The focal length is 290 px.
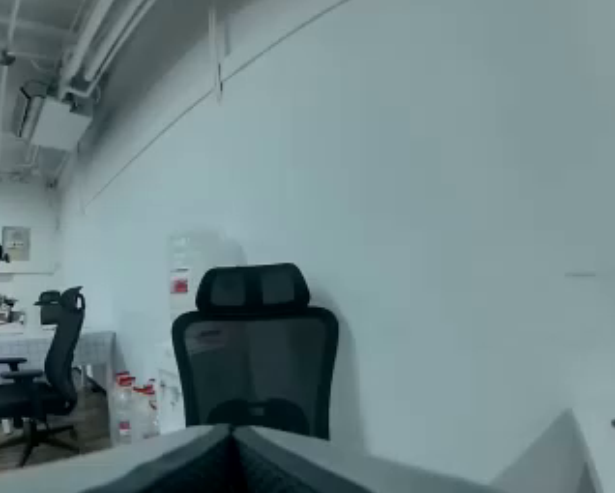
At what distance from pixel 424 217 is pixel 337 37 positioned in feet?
2.575

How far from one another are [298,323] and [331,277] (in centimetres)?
19.7

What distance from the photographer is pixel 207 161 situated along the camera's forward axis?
4.777ft

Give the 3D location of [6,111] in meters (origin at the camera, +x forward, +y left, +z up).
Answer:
(2.030, 3.139, 1.674)

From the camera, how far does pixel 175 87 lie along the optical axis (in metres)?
1.726

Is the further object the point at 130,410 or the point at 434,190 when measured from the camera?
the point at 130,410

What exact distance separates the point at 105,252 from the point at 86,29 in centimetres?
183.0

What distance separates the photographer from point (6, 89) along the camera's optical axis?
5.915 feet

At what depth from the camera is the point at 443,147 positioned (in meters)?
0.853

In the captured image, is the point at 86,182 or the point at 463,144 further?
the point at 86,182

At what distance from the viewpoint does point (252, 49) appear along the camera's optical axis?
1.329 meters

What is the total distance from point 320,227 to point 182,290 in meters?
0.600

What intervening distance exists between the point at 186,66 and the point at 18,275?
4.163 metres

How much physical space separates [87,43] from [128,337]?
7.281 feet

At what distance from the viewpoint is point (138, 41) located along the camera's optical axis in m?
2.132

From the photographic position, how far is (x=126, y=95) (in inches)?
87.04

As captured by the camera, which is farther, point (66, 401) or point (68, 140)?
point (68, 140)

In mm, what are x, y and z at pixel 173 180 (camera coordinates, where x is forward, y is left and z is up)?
(1638, 794, 420)

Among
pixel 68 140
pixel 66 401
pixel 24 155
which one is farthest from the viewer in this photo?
pixel 24 155

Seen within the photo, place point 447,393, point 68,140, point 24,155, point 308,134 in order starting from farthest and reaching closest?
point 24,155 > point 68,140 > point 308,134 > point 447,393

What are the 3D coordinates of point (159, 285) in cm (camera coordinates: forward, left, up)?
(163.6, 90.8, -23.0)

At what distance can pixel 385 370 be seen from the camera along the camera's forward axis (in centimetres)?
87.2

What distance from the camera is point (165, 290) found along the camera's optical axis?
160.0cm
